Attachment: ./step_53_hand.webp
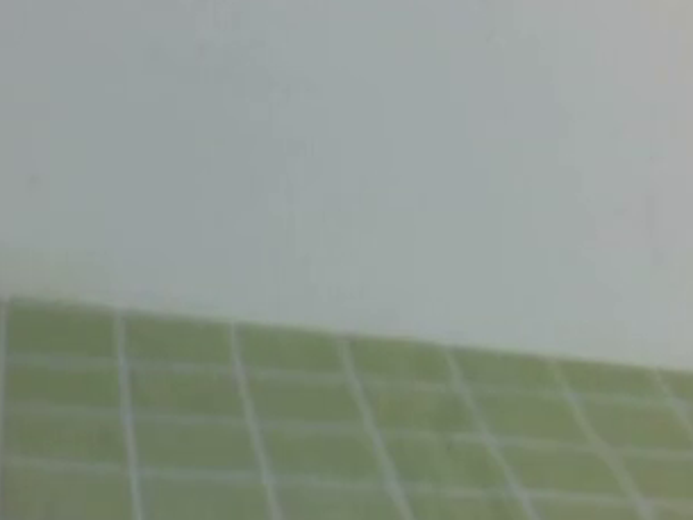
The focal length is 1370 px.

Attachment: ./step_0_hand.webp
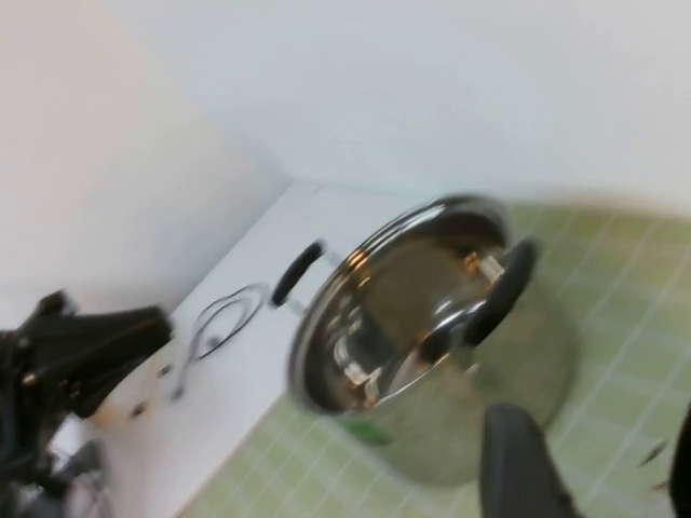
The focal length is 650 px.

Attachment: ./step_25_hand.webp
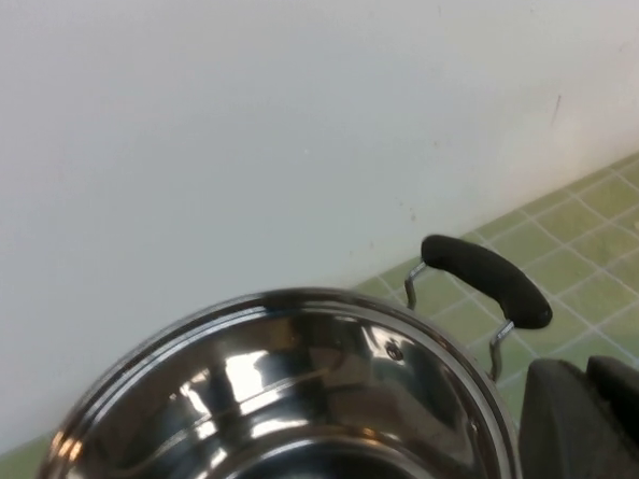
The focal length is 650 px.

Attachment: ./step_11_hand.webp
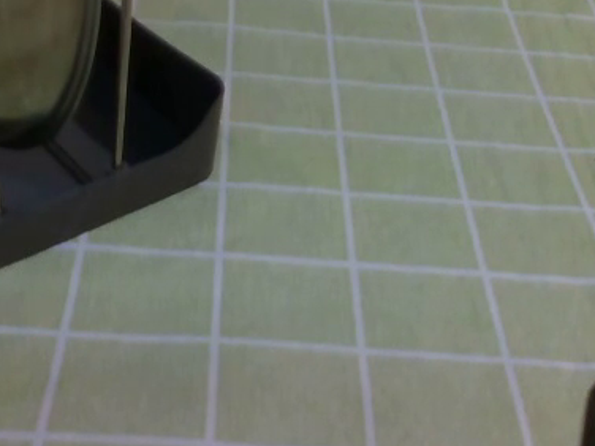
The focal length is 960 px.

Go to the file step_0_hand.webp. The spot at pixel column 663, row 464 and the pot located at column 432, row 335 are 26.4 cm apart.
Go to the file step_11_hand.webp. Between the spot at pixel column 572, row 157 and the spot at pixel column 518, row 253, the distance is 8.1 cm.
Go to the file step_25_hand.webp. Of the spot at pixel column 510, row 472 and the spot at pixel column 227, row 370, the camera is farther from the spot at pixel column 227, row 370.
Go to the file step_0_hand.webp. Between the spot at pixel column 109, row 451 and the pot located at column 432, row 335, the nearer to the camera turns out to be the pot located at column 432, row 335.
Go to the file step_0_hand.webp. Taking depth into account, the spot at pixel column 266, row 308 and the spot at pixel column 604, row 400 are 64.1 cm apart.
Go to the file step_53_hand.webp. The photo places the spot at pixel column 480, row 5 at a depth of 60.6 cm.
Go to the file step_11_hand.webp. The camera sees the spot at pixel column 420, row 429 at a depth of 32.6 cm.
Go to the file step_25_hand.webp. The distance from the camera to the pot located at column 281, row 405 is 42.1 cm.
